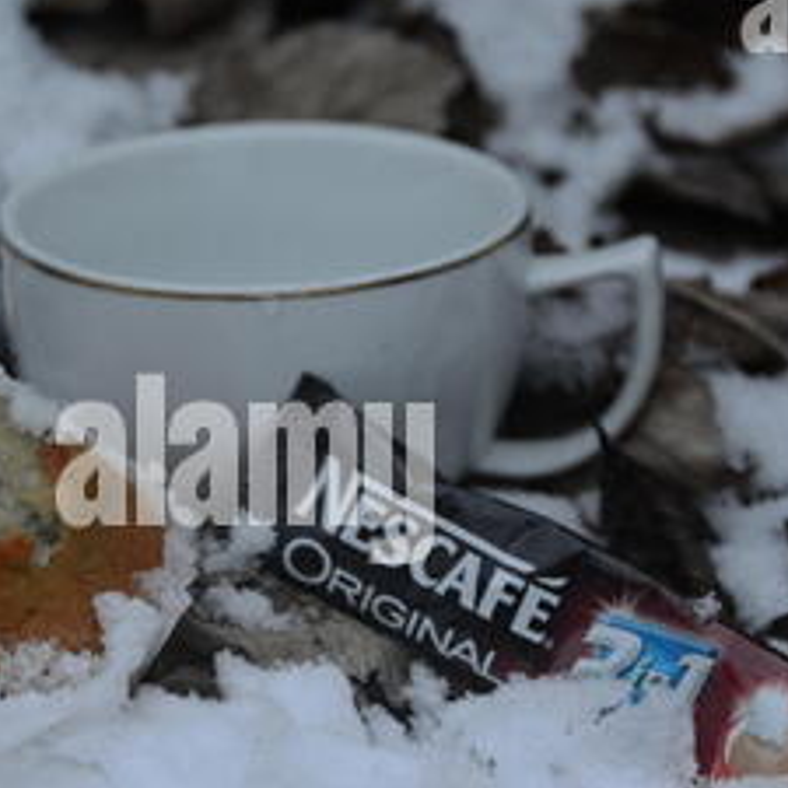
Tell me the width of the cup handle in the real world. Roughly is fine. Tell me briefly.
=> Maybe 0.03 m.
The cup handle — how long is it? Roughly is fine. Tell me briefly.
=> Around 0.05 m long.
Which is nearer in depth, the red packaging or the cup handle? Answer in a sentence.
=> The closer one is the red packaging.
